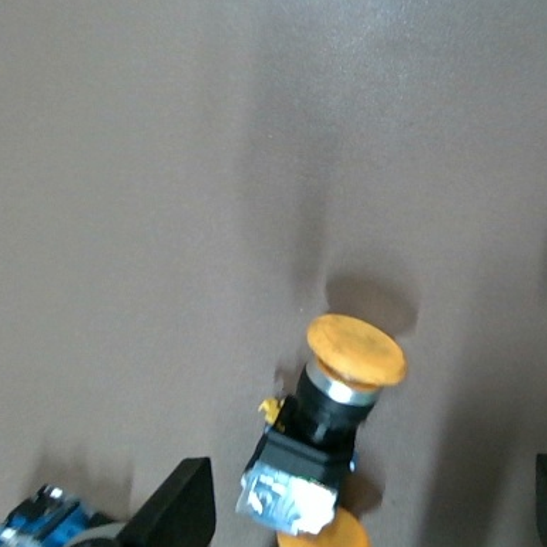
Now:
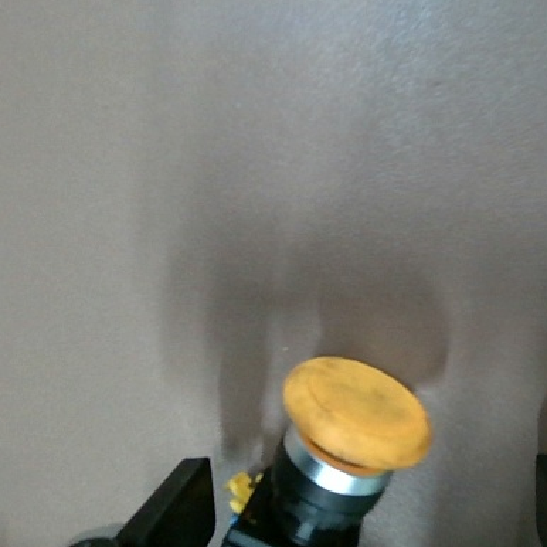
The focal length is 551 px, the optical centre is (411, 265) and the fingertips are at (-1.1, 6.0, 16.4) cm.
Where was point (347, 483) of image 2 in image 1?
[350, 396]
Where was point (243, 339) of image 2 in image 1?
[271, 303]
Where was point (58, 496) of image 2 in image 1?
[128, 423]
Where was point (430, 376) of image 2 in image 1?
[405, 329]
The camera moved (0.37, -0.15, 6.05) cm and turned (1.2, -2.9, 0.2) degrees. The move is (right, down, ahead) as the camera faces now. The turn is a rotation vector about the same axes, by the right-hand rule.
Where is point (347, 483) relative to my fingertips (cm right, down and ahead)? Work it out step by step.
Match in image 1: (350, 396)
Lens distortion: small
Without the rotation = (350, 396) rotated by (-1.2, 2.9, -0.2) degrees = (378, 408)
Parallax in y = 408 - 483 = -75 px
Pixels from centre = 408 - 265 = 143 px
Depth = (focal length * move down - pixels from centre * move ahead) / parallax = (551 * (-0.15) - 143 * 6.05) / (-75) = (-82.65 - 865.15) / (-75) = -947.8 / (-75) = 12.6 cm
Right of the camera = (x - centre x) * depth / focal length = (347 - 411) * 12.6 / 551 = -1.5 cm
Down from the camera = (y - centre y) * depth / focal length = (483 - 265) * 12.6 / 551 = 5.0 cm
Offset = (right, down, depth) - fingertips = (-1.5, 5.0, 12.6) - (-1.1, 6.0, 16.4) = (-0.4, -1.0, -3.8) cm
Would the fingertips close on that exact spot? maybe
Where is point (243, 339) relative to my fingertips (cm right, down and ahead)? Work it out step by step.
Match in image 1: (271, 303)
Lens distortion: small
Without the rotation = (271, 303) rotated by (-1.2, 2.9, -0.2) degrees = (300, 315)
Parallax in x = 300 - 243 = 57 px
Pixels from centre = 300 - 411 = -111 px
Depth = (focal length * move right - pixels from centre * move ahead) / parallax = (551 * 0.37 - (-111) * 6.05) / 57 = (203.87 - (-671.55)) / 57 = 875.42 / 57 = 15.4 cm
Right of the camera = (x - centre x) * depth / focal length = (243 - 411) * 15.4 / 551 = -4.7 cm
Down from the camera = (y - centre y) * depth / focal length = (339 - 265) * 15.4 / 551 = 2.1 cm
Offset = (right, down, depth) - fingertips = (-4.7, 2.1, 15.4) - (-1.1, 6.0, 16.4) = (-3.6, -3.9, -1.0) cm
Would the fingertips close on that exact spot? no
